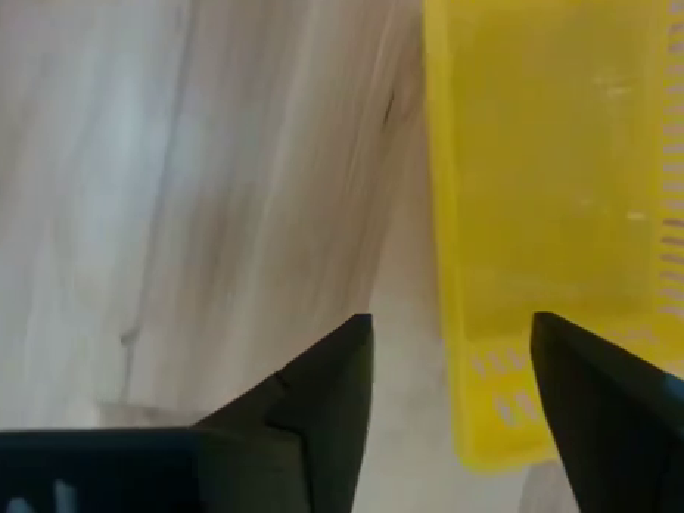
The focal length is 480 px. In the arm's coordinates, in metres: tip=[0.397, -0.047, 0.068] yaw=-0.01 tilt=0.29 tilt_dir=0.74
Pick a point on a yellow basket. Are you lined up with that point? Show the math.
Yellow basket: pixel (625, 93)
Spot straight below the gripper: (395, 275)
Offset right in the picture ≈ 0.090 m
Offset up in the picture ≈ 0.068 m
Picture right, in the arm's axes = (cos(yaw), sin(yaw)) = (cos(-0.01), sin(-0.01)) = (1.000, -0.010)
Picture up, in the arm's axes = (-sin(yaw), cos(yaw)) = (0.010, 1.000)
Move = offset right * picture right + offset up * picture up = 0.090 * (1.000, -0.010) + 0.068 * (0.010, 1.000) = (0.091, 0.067) m
Goal = tip + move = (0.397, -0.047) + (0.091, 0.067) = (0.488, 0.020) m
Distance to move = sqrt(0.091^2 + 0.067^2) = 0.113 m
Lined up (within 0.02 m)? 0.113 >= 0.02, so no
